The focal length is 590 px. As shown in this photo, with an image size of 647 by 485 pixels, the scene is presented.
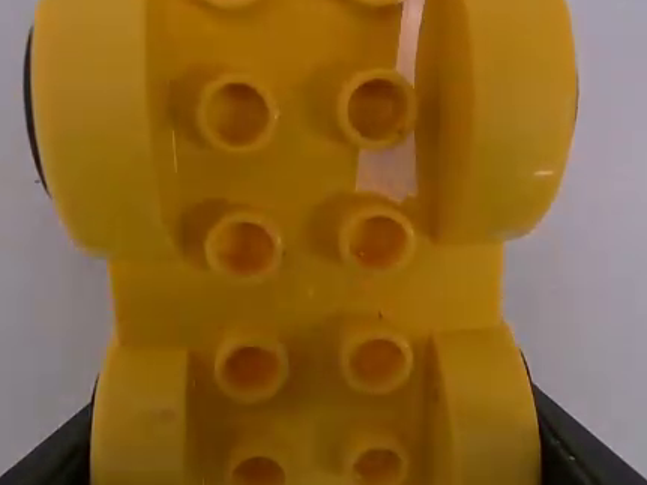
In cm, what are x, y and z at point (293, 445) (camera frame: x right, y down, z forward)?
(-0.4, 2.7, 8.1)

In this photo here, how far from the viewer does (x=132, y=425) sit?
7.0 cm

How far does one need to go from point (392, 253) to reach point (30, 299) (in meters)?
0.079

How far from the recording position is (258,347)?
0.248 feet

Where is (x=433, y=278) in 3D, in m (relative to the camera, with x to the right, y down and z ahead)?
(0.014, 0.005, 0.077)

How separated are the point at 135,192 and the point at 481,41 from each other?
0.040 m

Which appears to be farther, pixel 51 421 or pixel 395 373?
pixel 51 421

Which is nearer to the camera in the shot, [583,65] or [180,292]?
[180,292]

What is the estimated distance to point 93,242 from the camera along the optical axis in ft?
0.215

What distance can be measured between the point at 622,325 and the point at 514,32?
83 millimetres

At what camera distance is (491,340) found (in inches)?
3.06

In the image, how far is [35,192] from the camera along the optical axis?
109mm

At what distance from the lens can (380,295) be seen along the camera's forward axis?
0.251 feet

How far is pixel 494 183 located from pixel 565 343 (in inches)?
2.77

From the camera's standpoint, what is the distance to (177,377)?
7.3 centimetres

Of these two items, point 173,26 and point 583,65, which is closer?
point 173,26

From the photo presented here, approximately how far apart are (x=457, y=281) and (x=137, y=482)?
4.5 centimetres

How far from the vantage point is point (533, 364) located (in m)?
0.122

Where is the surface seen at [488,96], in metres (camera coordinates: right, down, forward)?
(0.017, -0.015, 0.061)

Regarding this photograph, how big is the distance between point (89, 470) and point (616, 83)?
10.7cm

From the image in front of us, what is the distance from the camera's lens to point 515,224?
0.226 feet
